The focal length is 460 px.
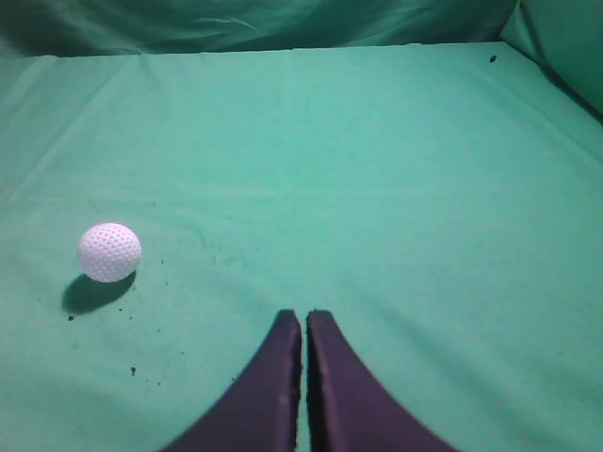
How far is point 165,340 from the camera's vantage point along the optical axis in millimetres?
272

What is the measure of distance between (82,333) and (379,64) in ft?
1.565

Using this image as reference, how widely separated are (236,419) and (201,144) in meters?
0.412

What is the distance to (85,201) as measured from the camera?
391mm

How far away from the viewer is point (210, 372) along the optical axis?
0.253 m

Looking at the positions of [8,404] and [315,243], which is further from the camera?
[315,243]

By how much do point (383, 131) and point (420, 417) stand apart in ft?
0.979

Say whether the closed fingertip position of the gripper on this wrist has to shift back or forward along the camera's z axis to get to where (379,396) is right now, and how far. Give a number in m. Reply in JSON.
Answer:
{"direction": "back", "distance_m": 0.044}

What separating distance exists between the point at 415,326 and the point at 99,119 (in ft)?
1.371

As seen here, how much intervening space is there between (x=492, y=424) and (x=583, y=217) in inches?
7.62

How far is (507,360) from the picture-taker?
25.1 cm

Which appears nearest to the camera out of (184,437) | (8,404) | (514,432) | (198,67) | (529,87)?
(184,437)

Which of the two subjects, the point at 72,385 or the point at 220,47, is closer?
the point at 72,385

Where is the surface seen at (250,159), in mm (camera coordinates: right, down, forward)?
(-50, -46, 432)

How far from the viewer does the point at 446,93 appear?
524mm

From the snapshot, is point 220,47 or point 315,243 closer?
point 315,243

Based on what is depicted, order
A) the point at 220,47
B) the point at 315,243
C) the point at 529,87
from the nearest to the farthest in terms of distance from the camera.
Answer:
the point at 315,243 → the point at 529,87 → the point at 220,47

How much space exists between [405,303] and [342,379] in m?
0.212

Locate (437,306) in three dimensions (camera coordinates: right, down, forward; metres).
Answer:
(0.082, 0.060, 0.283)

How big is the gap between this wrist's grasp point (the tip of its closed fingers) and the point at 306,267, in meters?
0.192

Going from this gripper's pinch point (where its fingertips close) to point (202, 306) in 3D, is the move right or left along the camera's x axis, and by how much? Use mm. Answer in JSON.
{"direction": "left", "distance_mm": 63}

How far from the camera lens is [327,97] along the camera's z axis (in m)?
0.532

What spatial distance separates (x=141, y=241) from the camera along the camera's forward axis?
34.4cm

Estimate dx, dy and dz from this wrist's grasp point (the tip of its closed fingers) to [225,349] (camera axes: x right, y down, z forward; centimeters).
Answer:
(-4.3, 5.5, 14.3)

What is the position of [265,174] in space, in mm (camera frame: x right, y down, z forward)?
(-34, -30, 410)

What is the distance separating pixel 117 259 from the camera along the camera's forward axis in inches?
11.58

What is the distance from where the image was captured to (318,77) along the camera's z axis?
58.0 centimetres
